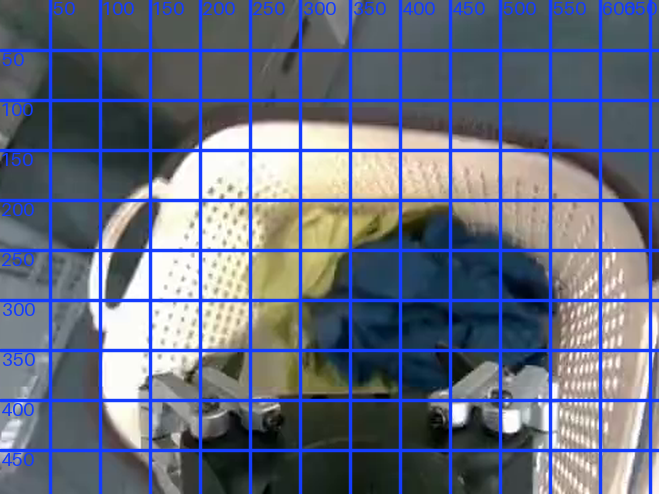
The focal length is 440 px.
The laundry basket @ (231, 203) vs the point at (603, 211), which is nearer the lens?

point at (603, 211)

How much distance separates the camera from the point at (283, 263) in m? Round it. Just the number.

0.51

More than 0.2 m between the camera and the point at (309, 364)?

Yes

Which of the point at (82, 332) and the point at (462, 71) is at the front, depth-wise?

point at (462, 71)

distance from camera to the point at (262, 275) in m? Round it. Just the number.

0.52

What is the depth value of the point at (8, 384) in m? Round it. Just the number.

0.55

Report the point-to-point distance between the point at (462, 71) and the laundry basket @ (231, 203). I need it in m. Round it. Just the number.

0.33

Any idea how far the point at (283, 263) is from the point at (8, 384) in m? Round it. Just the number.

0.39

